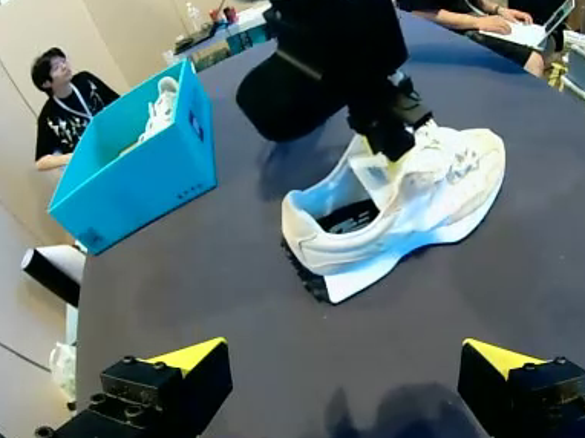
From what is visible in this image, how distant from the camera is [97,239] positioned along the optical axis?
53.9 centimetres

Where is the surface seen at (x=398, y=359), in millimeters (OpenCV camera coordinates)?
(98, 135, 277)

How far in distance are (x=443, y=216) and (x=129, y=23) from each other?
2.687m

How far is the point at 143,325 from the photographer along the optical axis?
1.359ft

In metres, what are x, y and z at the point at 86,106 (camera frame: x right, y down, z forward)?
(-1.209, -0.627, 1.504)

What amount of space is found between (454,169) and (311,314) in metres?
0.215

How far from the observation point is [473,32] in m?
0.964

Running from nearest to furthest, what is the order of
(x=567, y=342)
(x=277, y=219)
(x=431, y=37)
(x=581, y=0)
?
1. (x=567, y=342)
2. (x=277, y=219)
3. (x=431, y=37)
4. (x=581, y=0)

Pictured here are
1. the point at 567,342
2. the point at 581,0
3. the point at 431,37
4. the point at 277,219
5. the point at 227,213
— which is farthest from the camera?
the point at 581,0

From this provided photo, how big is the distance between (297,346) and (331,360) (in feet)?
0.133

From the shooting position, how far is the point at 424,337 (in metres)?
0.279

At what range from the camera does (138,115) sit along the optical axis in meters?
0.756

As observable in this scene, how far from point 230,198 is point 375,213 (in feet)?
0.837

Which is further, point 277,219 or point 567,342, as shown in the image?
point 277,219

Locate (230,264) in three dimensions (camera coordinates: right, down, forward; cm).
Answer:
(-8.4, 5.9, 42.6)

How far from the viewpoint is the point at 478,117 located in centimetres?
43.7

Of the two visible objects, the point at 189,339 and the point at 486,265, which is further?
the point at 189,339

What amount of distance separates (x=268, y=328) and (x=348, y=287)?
0.334 ft

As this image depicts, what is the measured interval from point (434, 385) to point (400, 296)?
101 mm

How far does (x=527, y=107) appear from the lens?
1.358 ft

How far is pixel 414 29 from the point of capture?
71.9cm

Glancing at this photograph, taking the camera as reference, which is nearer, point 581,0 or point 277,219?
point 277,219

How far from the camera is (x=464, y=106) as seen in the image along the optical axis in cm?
46.3
